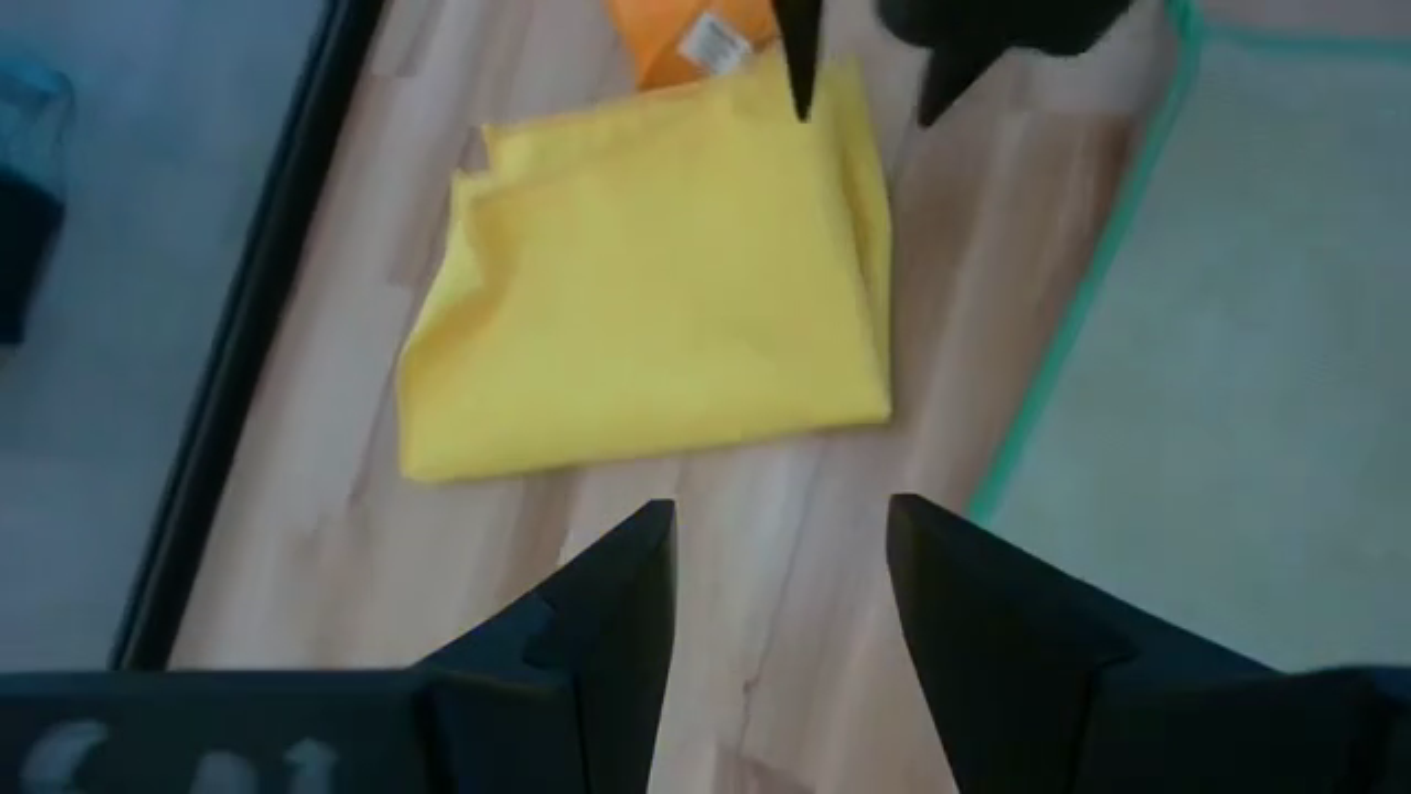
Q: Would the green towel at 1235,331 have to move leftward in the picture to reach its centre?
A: yes
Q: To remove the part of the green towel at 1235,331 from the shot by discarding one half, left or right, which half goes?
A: right
